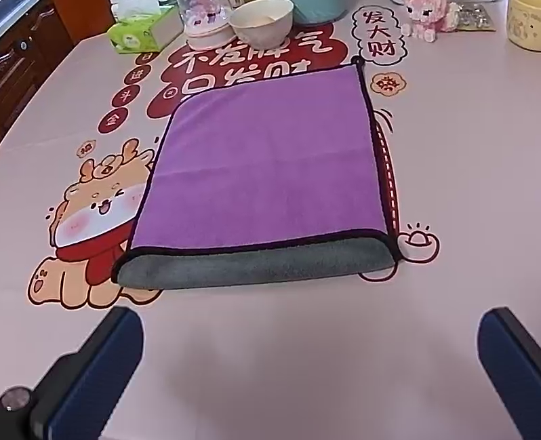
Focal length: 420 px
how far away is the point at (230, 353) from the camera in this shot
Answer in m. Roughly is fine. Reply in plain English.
The camera sees the point at (230, 353) at a depth of 0.36 m.
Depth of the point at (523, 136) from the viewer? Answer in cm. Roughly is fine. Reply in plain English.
Relative to the camera, the point at (523, 136) sits at a depth of 43 cm.
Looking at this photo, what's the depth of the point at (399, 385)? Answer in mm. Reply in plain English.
The point at (399, 385) is at a depth of 307 mm.
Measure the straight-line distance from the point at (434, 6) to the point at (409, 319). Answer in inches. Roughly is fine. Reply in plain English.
A straight line from the point at (434, 6) to the point at (409, 319) would be 19 in long.
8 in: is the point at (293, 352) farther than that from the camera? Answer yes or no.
Yes.
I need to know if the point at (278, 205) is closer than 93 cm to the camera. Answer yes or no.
Yes.
